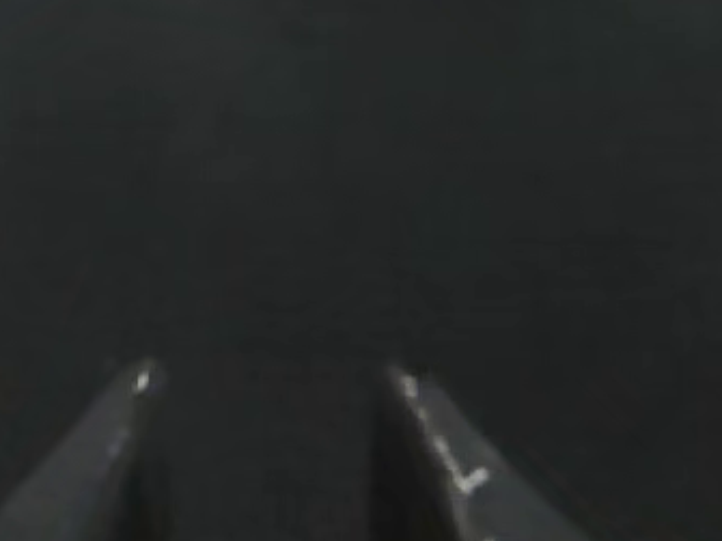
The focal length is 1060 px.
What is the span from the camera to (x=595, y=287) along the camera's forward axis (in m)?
0.359

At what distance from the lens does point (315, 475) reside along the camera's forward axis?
1.015 ft

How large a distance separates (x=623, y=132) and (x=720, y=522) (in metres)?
0.148

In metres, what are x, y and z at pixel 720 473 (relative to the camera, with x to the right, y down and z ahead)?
(0.101, 0.056, 0.326)

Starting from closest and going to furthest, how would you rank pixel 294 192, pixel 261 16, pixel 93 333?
pixel 93 333, pixel 294 192, pixel 261 16

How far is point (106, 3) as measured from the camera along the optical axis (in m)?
0.418

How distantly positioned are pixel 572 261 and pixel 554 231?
13 millimetres

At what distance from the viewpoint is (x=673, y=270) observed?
0.367 metres

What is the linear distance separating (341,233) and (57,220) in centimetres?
9.7

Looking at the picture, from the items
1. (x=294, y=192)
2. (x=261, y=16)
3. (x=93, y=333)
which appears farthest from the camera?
(x=261, y=16)

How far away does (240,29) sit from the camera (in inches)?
16.41

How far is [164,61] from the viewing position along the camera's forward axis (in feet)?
1.318

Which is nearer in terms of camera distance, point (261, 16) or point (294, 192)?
point (294, 192)

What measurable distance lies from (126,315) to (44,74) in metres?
0.116

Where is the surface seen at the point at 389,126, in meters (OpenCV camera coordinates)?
(0.011, -0.053, 0.393)

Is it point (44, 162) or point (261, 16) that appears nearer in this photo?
point (44, 162)

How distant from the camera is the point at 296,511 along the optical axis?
30.2 cm

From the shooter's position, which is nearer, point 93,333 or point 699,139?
point 93,333

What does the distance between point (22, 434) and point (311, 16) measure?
0.683 ft

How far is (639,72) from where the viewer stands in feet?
1.391

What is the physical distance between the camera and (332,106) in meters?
0.396

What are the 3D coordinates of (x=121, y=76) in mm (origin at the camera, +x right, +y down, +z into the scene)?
(-91, -74, 394)

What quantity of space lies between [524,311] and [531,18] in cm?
14.6
